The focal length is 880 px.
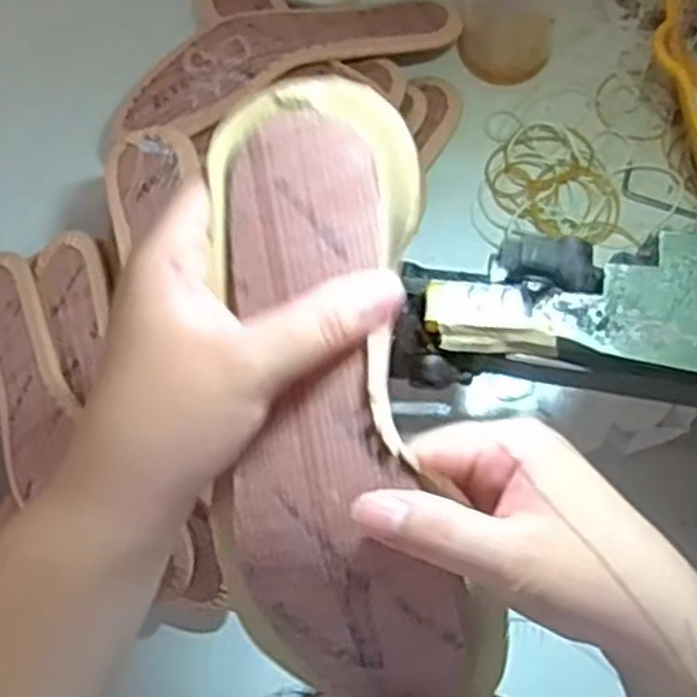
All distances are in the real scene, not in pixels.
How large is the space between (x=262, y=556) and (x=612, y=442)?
0.29 meters

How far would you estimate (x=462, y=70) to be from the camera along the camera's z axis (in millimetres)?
617

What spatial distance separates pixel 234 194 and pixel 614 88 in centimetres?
38.2

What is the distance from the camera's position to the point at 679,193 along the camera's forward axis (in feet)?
1.90

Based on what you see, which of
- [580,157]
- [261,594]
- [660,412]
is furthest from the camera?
[580,157]

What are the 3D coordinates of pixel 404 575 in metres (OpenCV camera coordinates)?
(0.021, 0.083, 0.320)

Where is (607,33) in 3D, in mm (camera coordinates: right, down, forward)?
(187, -228, 614)

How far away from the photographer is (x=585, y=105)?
60.3 cm

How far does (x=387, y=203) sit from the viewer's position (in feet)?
1.01

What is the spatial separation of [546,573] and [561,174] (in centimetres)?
35.5

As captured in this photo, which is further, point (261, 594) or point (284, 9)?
point (284, 9)

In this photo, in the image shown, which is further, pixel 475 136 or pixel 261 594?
pixel 475 136

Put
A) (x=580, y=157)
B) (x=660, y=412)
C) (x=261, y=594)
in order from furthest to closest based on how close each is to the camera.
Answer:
1. (x=580, y=157)
2. (x=660, y=412)
3. (x=261, y=594)

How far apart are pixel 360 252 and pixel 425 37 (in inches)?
13.09

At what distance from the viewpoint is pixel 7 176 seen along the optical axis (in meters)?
0.62

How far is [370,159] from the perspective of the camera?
0.31 meters

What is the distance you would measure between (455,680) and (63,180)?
443 mm

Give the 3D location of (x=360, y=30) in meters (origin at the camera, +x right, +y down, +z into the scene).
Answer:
(0.009, -0.213, 0.587)

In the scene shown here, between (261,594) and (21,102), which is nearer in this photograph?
(261,594)

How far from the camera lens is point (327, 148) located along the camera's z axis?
1.017 feet

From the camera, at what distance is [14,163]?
626 mm

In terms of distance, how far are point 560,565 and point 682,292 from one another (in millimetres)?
146

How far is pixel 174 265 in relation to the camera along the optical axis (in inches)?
12.08
